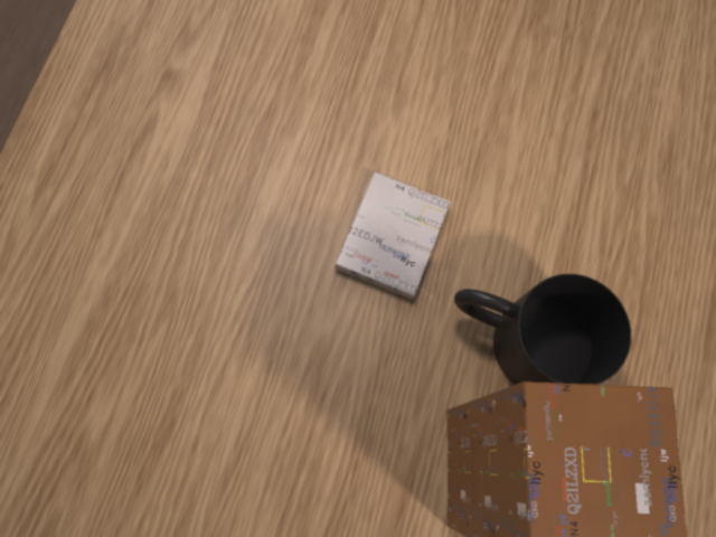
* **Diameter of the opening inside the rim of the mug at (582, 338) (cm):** 7.1
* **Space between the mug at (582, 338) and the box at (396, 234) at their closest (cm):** 3.0
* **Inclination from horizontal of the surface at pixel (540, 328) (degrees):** 0
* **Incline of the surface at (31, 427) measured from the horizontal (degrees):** 0
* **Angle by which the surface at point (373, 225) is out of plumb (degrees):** 90
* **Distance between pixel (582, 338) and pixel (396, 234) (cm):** 15.3
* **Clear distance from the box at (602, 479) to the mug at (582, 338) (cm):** 1.2
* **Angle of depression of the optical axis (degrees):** 74
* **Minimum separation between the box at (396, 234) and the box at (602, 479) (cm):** 8.1
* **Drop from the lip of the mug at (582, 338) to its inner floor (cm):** 6.1
